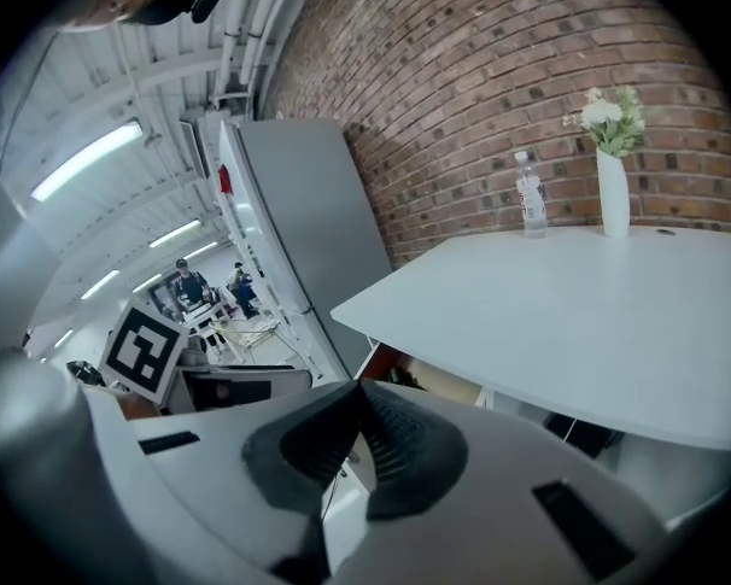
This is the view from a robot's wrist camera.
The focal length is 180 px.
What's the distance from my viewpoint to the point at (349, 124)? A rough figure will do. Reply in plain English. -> 709 mm from the camera.
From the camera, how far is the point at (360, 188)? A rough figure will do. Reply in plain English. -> Somewhere near 783 mm.
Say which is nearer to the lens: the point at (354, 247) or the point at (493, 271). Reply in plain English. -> The point at (493, 271), by the look of it.
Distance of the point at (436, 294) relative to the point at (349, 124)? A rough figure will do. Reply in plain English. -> I get 942 mm.
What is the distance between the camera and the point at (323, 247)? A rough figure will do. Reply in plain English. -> Estimated at 702 mm.
